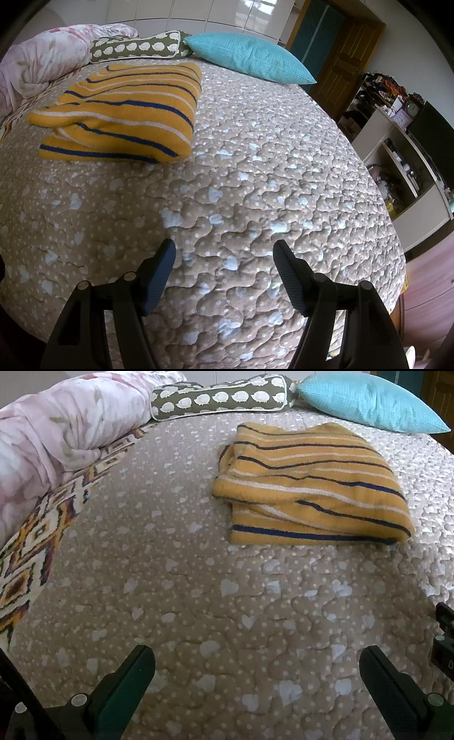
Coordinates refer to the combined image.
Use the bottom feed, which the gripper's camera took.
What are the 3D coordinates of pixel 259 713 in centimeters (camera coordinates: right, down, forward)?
(1.9, 10.5, 13.5)

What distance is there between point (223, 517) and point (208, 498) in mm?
49

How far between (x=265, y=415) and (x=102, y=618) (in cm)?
62.4

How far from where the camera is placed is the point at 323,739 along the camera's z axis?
0.119 meters

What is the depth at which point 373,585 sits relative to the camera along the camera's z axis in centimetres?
18.9

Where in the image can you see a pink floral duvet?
[24, 447]

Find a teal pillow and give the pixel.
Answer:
(370, 402)

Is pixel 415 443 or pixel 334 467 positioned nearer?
pixel 334 467

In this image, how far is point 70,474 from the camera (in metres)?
0.494

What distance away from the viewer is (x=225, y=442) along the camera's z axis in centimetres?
45.7

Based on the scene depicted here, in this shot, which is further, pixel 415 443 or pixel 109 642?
pixel 415 443

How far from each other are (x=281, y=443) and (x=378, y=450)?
0.288m

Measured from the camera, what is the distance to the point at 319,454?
25.6 cm

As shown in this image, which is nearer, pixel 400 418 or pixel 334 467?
pixel 334 467

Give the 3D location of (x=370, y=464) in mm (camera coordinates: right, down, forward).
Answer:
(163, -111, 233)

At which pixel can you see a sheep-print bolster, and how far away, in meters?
(221,396), 0.559 meters

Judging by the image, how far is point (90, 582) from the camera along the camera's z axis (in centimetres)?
23.2

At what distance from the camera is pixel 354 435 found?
286mm

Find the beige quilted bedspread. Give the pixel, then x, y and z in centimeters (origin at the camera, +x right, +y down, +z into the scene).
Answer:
(221, 596), at (-0.5, 3.5, 20.2)

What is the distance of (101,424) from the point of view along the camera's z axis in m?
0.496

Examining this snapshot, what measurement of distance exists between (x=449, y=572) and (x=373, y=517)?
0.391 ft
